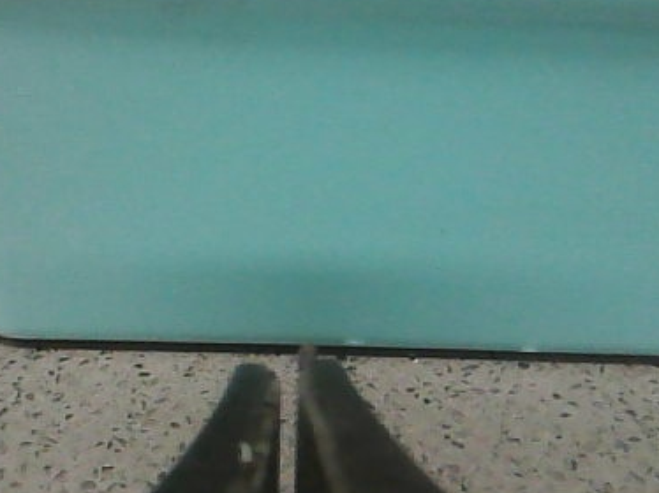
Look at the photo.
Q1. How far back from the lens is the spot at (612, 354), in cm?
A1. 22.4 cm

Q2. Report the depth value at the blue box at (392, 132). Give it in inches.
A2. 6.8 in

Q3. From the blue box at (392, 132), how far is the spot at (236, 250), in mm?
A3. 43 mm

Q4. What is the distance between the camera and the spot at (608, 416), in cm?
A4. 20.6 cm

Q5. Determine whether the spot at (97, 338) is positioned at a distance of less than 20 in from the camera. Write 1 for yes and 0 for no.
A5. 1

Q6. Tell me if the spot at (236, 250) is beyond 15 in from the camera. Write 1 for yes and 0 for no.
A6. 0

